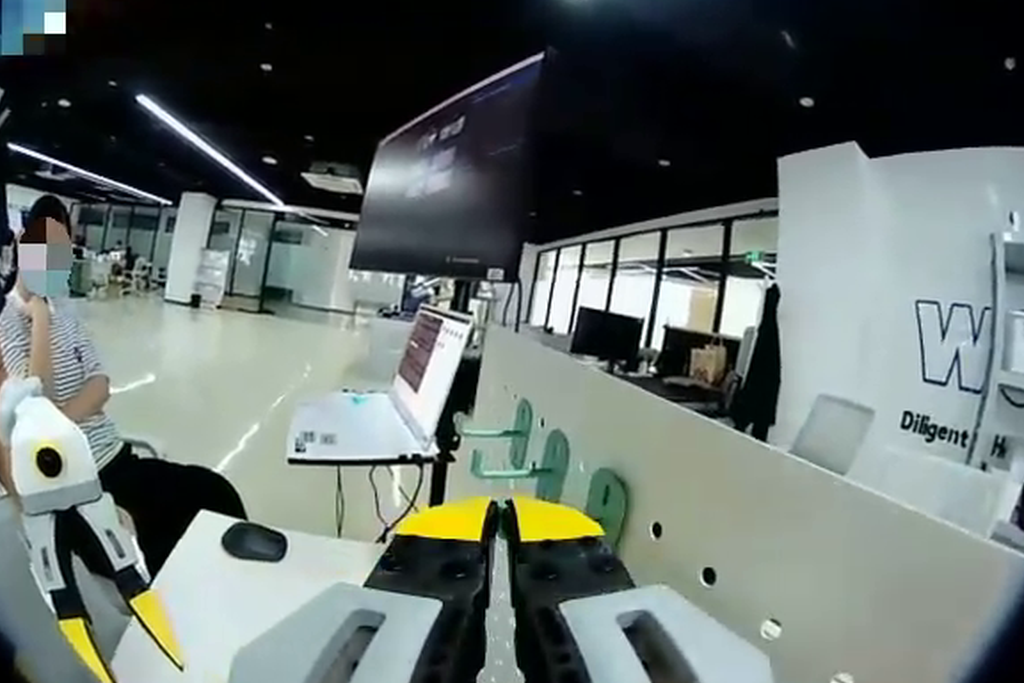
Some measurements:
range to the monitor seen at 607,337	2.8 meters
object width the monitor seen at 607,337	0.4 meters
